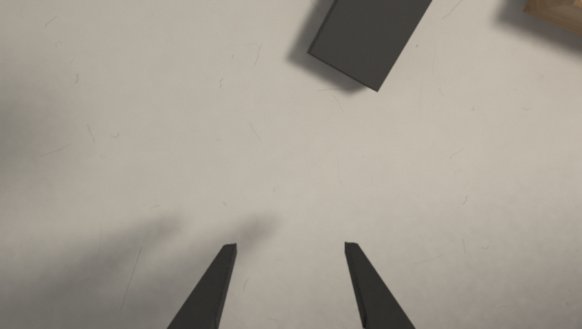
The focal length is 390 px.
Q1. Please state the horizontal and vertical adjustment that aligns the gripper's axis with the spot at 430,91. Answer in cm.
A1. right 6.7, up 4.8

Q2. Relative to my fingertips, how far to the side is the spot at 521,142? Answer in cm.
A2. right 11.5

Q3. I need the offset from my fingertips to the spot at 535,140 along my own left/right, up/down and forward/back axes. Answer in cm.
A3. right 12.1, up 2.4, forward 6.2

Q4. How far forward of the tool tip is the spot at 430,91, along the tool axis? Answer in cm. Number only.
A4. 6.2

